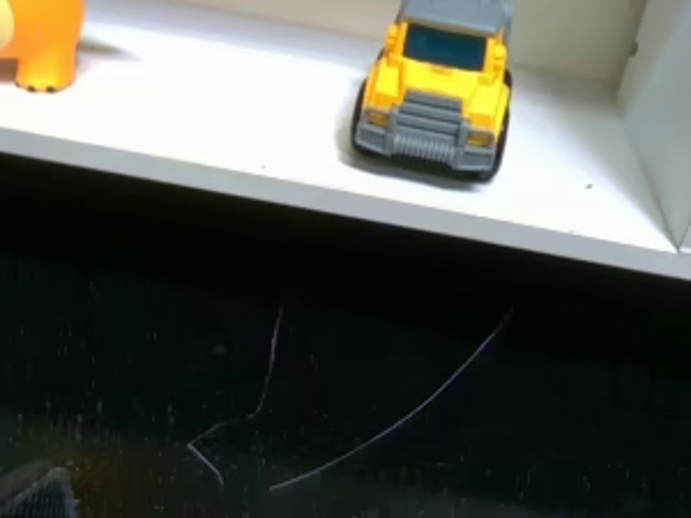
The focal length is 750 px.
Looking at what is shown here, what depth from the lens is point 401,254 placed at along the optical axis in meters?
0.449

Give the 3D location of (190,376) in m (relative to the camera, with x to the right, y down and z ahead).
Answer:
(-0.069, 0.053, 0.338)

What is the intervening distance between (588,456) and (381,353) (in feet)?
0.359

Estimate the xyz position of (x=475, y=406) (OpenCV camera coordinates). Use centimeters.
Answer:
(6.1, 6.9, 34.3)

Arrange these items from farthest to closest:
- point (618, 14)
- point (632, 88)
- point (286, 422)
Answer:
point (618, 14), point (632, 88), point (286, 422)

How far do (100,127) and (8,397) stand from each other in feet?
0.387

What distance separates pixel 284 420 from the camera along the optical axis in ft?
1.054

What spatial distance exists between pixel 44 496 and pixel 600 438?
292 mm

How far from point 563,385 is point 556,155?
0.114m

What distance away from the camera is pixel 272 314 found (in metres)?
0.385

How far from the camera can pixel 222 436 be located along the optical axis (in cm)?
30.9

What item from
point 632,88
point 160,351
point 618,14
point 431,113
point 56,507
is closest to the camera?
point 56,507

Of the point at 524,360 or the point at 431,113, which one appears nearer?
the point at 431,113

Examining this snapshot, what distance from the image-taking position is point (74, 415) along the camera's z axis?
1.017 ft

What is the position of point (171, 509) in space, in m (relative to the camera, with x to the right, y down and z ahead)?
(-0.064, 0.093, 0.275)

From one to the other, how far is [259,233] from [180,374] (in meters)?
0.131

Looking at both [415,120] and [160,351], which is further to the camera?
[160,351]

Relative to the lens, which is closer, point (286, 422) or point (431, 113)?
point (431, 113)

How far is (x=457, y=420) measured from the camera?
0.334 meters

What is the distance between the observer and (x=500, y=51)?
0.955 ft

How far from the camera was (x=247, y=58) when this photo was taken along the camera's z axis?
1.313ft

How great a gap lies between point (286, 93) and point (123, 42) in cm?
9.6

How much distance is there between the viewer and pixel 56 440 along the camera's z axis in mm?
296
